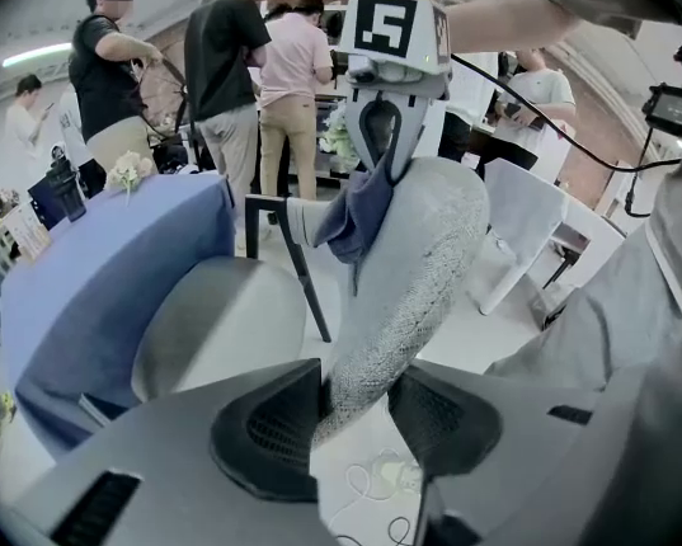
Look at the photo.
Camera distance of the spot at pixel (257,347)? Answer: 15.1 inches.
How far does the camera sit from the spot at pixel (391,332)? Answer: About 3.5 inches from the camera.
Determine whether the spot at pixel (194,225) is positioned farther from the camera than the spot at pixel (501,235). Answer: no
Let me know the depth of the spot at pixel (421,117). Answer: I'd estimate 5.9 inches.
